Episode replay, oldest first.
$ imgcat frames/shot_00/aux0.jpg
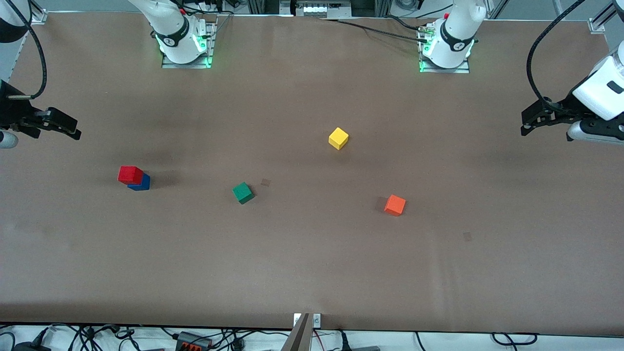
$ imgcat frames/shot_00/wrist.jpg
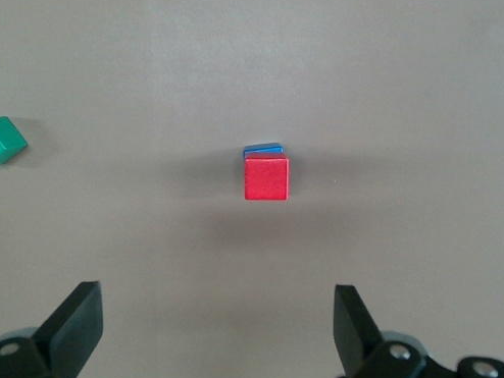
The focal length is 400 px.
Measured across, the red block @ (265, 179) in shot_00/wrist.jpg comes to 51 millimetres.
